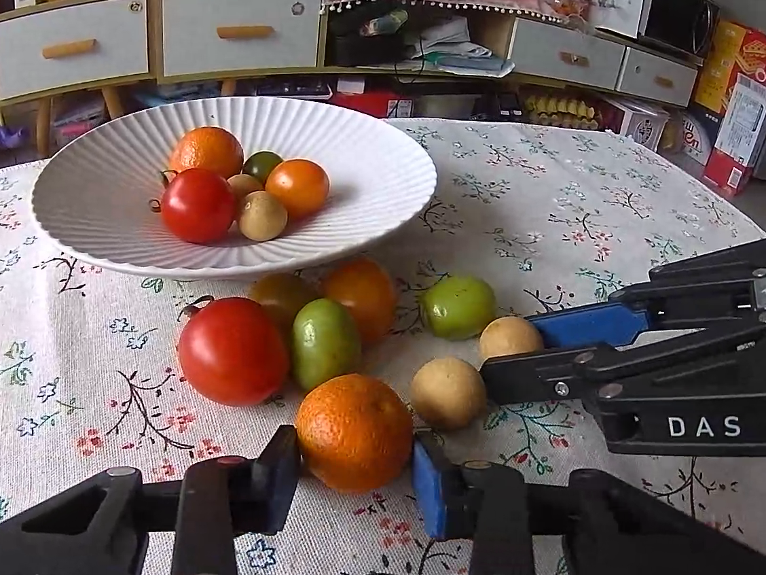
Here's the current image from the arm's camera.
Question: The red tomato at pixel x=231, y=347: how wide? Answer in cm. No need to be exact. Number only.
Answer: 3

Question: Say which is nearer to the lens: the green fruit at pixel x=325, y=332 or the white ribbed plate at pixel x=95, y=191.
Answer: green fruit

